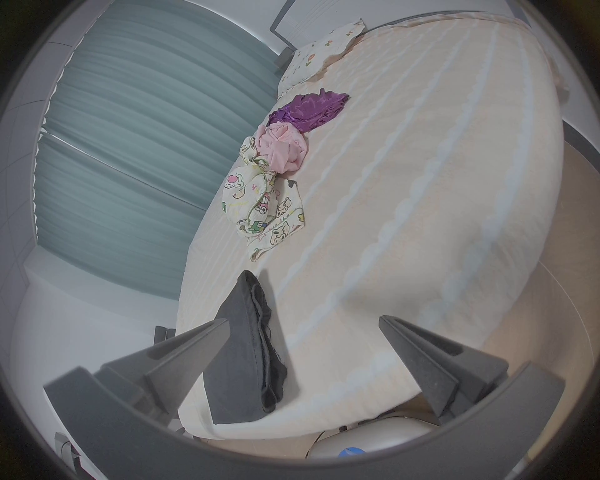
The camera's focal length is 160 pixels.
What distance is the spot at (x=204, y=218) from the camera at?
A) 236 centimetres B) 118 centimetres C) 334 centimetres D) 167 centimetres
B
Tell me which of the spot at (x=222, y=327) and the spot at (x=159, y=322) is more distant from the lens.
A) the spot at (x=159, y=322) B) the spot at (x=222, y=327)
A
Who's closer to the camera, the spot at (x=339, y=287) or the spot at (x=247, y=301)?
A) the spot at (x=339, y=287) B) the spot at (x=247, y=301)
A
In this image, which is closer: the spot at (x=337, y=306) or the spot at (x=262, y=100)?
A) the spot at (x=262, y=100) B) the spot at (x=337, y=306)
B
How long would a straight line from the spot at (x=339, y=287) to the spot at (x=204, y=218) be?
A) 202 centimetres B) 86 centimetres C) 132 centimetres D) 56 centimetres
C
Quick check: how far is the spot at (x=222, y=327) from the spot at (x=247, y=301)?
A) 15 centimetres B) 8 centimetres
A
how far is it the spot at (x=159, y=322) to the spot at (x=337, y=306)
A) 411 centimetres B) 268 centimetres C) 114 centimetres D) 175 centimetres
B
